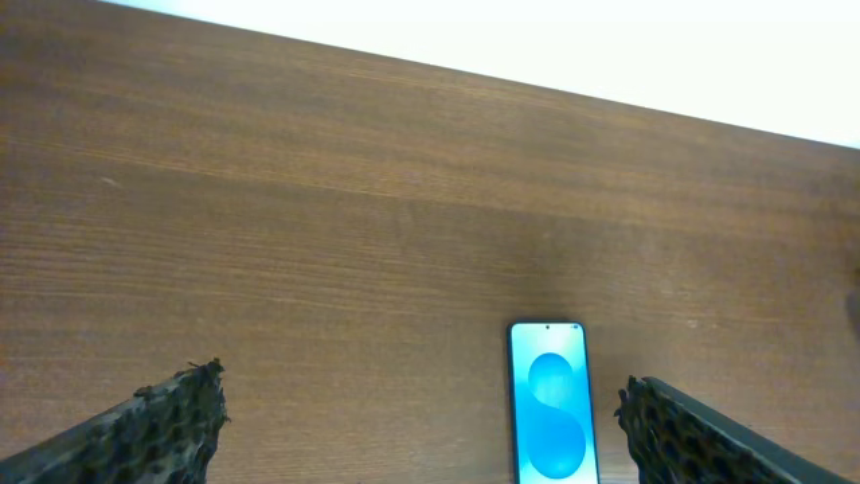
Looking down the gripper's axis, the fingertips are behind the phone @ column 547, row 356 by 0.234 m.
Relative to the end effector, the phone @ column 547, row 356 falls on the right.
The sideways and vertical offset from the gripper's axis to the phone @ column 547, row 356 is 0.104 m to the right and 0.190 m down.
